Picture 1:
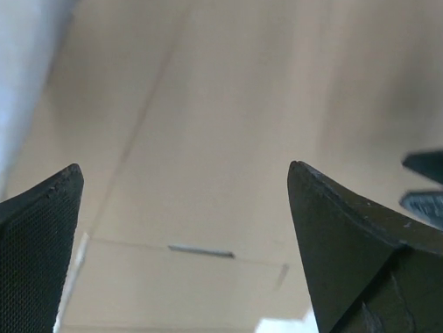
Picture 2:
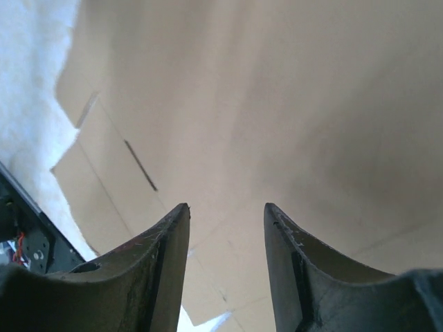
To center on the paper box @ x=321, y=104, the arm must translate right.
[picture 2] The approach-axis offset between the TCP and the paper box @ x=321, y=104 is 0.066 m.
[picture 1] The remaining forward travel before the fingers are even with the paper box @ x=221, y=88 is 0.106 m.
